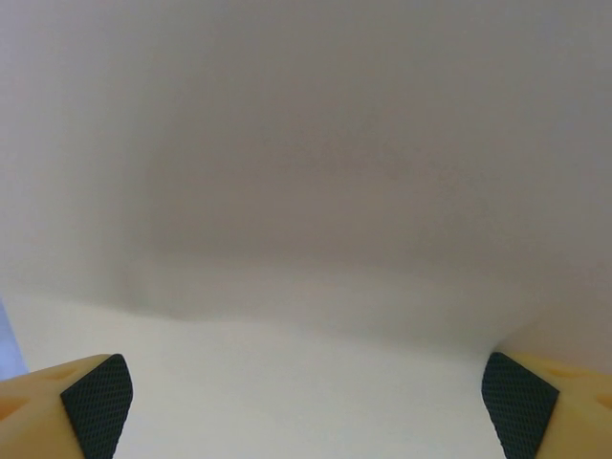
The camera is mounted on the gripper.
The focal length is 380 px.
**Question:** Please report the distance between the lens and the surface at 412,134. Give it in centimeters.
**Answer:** Its depth is about 7.6 centimeters.

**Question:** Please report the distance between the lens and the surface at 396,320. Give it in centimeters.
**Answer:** Its depth is about 9.2 centimeters.

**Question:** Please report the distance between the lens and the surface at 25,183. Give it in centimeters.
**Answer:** Its depth is about 10.0 centimeters.

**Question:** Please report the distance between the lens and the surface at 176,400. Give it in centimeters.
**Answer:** Its depth is about 11.8 centimeters.

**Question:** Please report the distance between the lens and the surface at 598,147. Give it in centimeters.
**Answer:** Its depth is about 7.0 centimeters.

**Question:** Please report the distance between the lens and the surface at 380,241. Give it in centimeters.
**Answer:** Its depth is about 8.5 centimeters.

